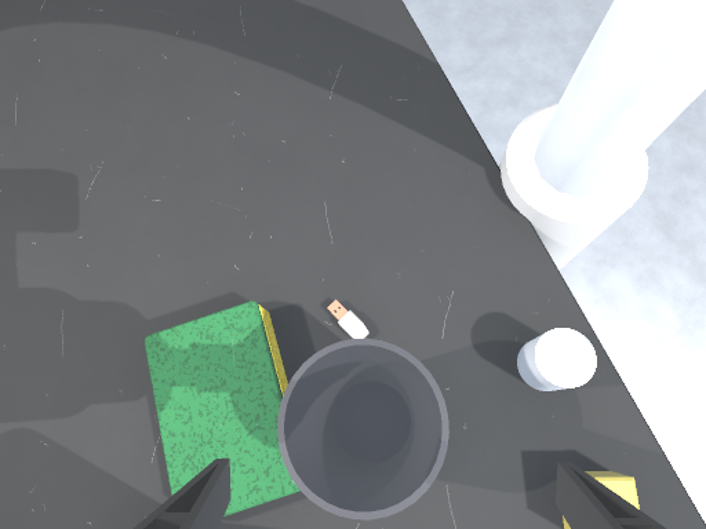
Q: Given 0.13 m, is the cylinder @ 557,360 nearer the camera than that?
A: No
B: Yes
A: A: No
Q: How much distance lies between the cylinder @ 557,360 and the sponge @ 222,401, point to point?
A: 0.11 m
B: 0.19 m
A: B: 0.19 m
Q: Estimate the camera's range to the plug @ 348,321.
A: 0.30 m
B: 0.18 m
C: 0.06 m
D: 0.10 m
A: A: 0.30 m
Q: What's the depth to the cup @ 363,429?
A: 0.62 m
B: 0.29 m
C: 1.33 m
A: B: 0.29 m
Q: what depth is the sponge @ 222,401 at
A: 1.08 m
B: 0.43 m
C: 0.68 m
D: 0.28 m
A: D: 0.28 m
